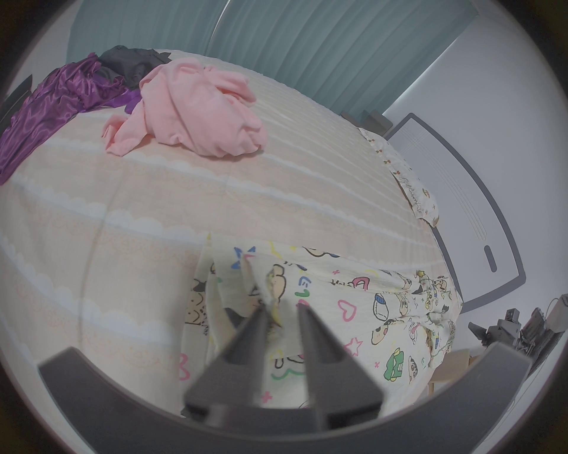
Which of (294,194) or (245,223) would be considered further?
(294,194)

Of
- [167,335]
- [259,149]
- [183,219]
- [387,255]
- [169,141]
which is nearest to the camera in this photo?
[167,335]

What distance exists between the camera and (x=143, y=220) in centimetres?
10.1

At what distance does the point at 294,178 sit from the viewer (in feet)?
0.731

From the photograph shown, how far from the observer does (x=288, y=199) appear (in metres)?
0.193

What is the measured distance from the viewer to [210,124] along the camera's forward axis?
13.5 cm

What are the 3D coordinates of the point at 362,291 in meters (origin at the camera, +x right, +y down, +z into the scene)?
(0.083, 0.067, 0.143)

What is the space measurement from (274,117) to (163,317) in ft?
1.379

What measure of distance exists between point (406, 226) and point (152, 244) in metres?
0.582

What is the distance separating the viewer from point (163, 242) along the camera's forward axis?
103 mm

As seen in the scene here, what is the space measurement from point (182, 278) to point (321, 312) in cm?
10.6

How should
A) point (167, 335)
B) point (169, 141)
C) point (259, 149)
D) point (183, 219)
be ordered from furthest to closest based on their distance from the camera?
1. point (259, 149)
2. point (169, 141)
3. point (183, 219)
4. point (167, 335)

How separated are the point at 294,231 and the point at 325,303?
0.084 m

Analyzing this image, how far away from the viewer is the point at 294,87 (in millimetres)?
1002

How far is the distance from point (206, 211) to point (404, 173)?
0.920 meters

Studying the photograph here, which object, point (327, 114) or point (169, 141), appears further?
point (327, 114)

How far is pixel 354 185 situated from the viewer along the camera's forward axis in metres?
0.328

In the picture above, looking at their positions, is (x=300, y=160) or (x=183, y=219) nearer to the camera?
(x=183, y=219)

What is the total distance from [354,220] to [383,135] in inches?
57.32

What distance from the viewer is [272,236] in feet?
0.505

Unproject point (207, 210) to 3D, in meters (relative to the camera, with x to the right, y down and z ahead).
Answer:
(-0.071, -0.016, 0.135)

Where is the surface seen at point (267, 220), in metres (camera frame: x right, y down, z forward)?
(-0.017, -0.007, 0.161)

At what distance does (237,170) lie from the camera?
177 millimetres
